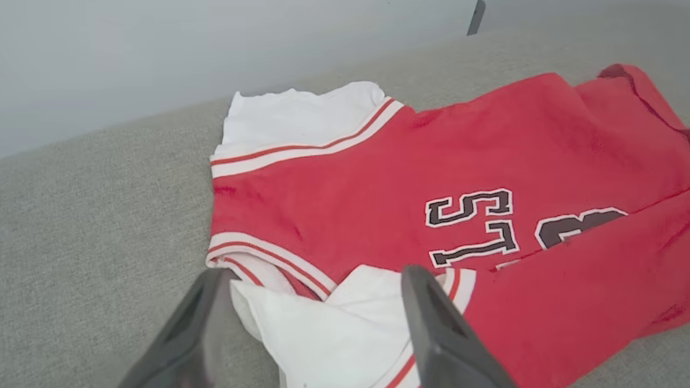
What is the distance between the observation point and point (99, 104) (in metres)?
0.496

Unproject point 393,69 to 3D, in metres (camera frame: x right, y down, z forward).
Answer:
(0.052, -0.135, 0.484)

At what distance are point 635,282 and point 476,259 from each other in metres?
0.107

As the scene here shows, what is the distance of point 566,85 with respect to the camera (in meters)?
0.426

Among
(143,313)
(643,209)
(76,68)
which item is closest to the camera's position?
(143,313)

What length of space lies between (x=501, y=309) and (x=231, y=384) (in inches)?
6.86

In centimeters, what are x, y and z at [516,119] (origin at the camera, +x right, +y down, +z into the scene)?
(15.6, -6.8, 41.0)

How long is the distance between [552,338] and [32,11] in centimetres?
51.5

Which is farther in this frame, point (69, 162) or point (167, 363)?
point (69, 162)

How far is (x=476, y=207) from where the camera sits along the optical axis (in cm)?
34.0

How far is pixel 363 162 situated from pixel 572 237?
166mm

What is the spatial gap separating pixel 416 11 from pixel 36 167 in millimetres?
488

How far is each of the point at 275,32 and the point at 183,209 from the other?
0.964 feet

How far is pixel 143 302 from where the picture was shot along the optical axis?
0.905ft

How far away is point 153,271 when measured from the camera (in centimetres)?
29.1

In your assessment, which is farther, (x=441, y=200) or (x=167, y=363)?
(x=441, y=200)

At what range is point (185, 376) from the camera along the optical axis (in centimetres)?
7.5

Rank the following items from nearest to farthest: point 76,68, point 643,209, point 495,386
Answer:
point 495,386 < point 643,209 < point 76,68

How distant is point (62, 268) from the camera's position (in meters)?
0.293

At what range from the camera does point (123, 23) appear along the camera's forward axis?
443 millimetres

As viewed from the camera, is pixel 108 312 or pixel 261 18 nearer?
pixel 108 312

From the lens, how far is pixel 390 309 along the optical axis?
0.268m

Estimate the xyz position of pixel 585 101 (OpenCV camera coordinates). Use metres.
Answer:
(0.229, -0.088, 0.432)
